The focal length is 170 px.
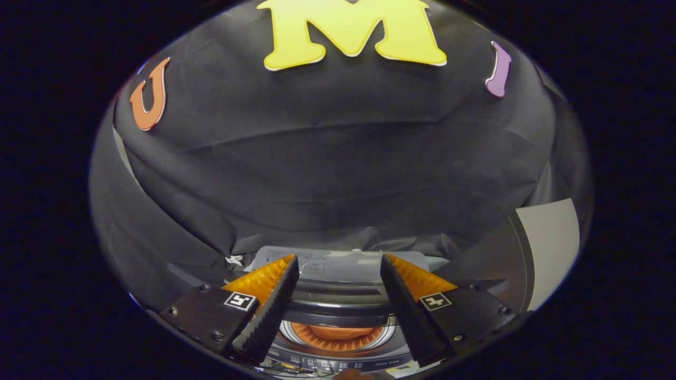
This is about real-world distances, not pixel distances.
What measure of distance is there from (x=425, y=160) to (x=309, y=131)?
366mm

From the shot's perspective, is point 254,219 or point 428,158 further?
point 254,219

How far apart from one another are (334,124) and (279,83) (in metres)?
0.17

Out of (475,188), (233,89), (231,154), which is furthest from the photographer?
(475,188)

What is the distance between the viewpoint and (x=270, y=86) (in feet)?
0.88

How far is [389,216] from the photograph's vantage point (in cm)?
78.6

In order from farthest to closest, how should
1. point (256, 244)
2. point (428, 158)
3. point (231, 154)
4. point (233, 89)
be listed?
point (256, 244) → point (428, 158) → point (231, 154) → point (233, 89)

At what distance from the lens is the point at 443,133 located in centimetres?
39.6

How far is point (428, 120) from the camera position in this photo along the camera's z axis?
1.193 feet

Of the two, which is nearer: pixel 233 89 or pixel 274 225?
pixel 233 89

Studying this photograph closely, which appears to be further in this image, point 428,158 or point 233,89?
point 428,158

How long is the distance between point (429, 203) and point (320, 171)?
52.2 cm

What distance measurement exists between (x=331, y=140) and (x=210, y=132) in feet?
1.13

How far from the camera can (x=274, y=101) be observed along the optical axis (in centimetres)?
30.0

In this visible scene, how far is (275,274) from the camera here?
0.11 meters

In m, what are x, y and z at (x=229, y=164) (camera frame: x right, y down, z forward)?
(-0.352, -0.098, 0.440)

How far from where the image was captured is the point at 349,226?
2.781ft

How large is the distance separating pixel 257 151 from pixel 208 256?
0.88 m

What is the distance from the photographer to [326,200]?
0.64 meters

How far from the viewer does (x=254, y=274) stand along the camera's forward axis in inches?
3.95

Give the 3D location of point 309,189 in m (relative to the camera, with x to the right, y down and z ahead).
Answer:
(-0.113, -0.012, 0.576)

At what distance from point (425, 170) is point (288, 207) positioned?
1.790 feet

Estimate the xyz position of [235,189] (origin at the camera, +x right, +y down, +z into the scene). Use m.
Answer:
(-0.401, -0.011, 0.543)
